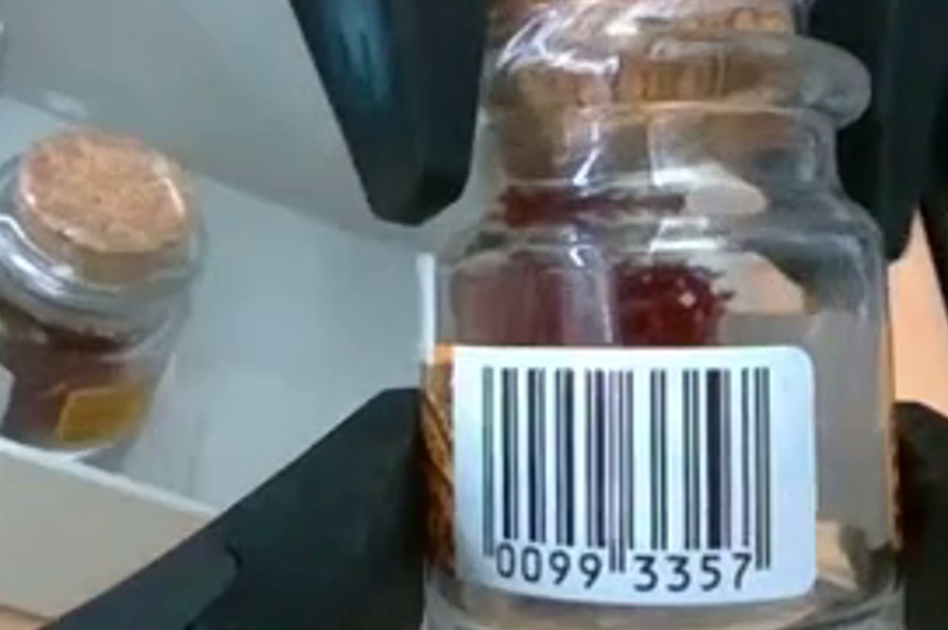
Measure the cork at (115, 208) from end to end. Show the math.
Actual size: about 2.7 cm
Endpoints: (15, 208), (190, 208)
Apparent size = 190 - 15 = 175 px
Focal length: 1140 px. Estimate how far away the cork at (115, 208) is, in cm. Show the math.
Distance = focal length * actual size / apparent size = 1140 * 2.7 / 175 = 17.6 cm
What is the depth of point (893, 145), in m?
0.11
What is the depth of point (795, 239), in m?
0.08
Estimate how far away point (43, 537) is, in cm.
17.0
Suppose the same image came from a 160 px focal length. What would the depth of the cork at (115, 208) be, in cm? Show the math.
Distance = focal length * actual size / apparent size = 160 * 2.7 / 175 = 2.5 cm
